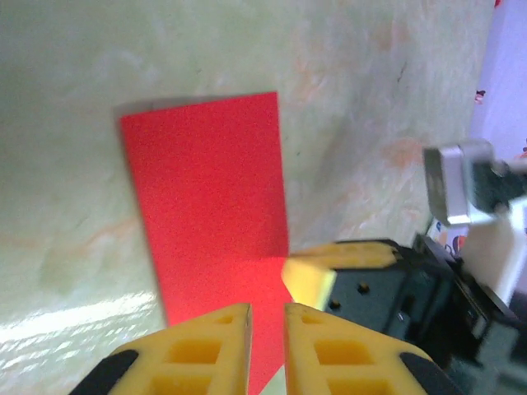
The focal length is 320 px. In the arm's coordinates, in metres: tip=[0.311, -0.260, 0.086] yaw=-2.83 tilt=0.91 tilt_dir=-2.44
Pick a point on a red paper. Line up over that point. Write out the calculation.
Red paper: pixel (206, 160)
Spot straight below the gripper: (142, 241)
Error right in the picture ≈ 0.036 m
Error up in the picture ≈ 0.033 m
Picture right, in the arm's axes = (cos(yaw), sin(yaw)) = (cos(-2.83), sin(-2.83)) = (-0.952, -0.307)
Picture up, in the arm's axes = (-sin(yaw), cos(yaw)) = (0.307, -0.952)
Move = error right * picture right + error up * picture up = 0.036 * (-0.952, -0.307) + 0.033 * (0.307, -0.952) = (-0.024, -0.042) m
Goal = tip + move = (0.311, -0.260) + (-0.024, -0.042) = (0.287, -0.302) m
Length of the move = sqrt((-0.024)^2 + (-0.042)^2) = 0.048 m
Already lined up (within 0.02 m)? 0.048 >= 0.02, so no
